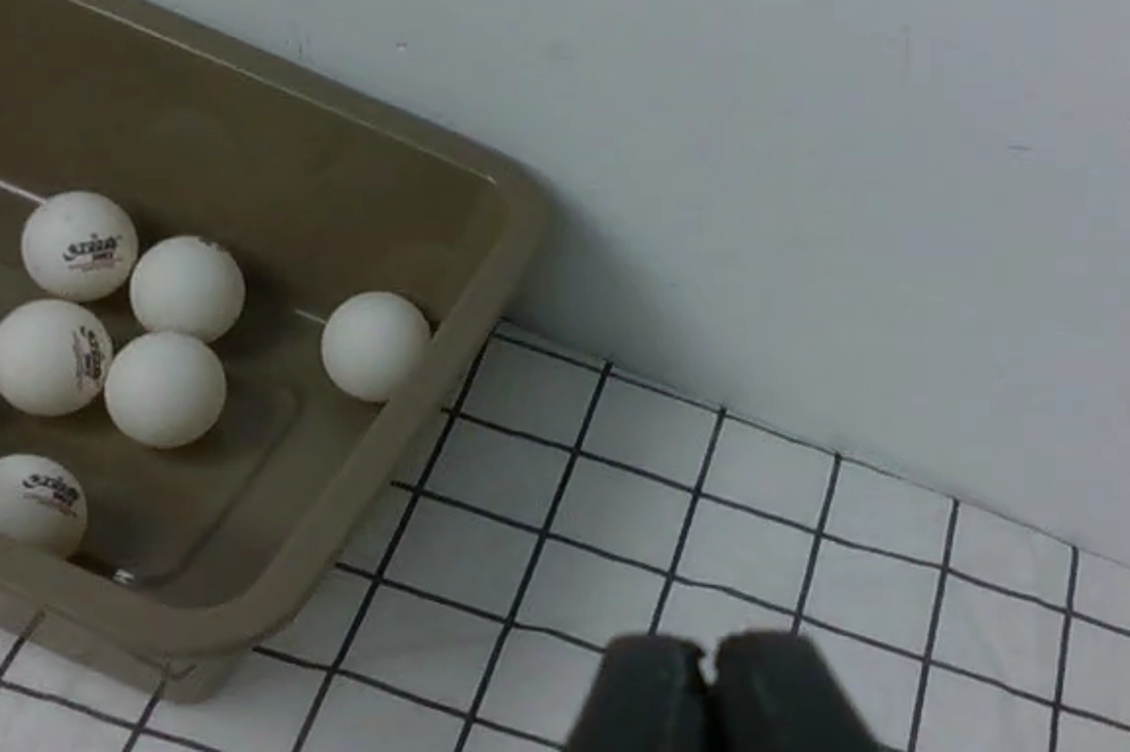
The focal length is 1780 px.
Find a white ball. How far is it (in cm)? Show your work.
Location: (373, 345)
Edge pixels: (341, 387), (401, 297)
Size in the image = sqrt((401 - 341)^2 + (387 - 297)^2) = 108 px
Actual size ≈ 4.0 cm
Depth = focal length * actual size / size in the image = 1780 * 4.0 / 108 = 65.9 cm
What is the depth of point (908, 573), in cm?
66.1
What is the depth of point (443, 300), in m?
0.664
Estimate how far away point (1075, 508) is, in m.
0.671
